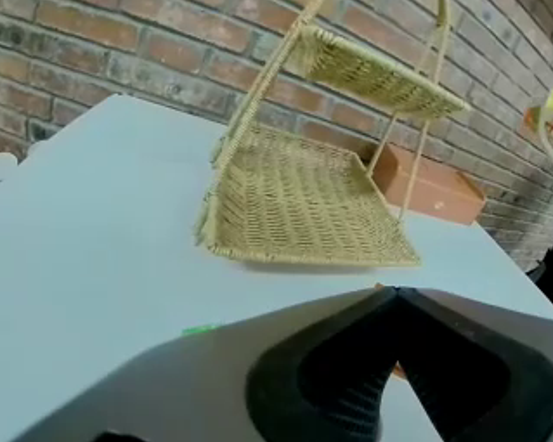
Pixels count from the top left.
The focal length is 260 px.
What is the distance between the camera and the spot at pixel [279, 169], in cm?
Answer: Roughly 39.1 centimetres
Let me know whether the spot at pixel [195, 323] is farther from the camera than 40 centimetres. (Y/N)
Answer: N
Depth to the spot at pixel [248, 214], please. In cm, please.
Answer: Roughly 30.2 centimetres
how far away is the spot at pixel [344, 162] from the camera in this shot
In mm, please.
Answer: Roughly 437 millimetres
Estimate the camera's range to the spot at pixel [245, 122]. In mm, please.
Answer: Roughly 223 millimetres
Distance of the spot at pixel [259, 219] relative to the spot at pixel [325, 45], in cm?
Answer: Roughly 19.4 centimetres
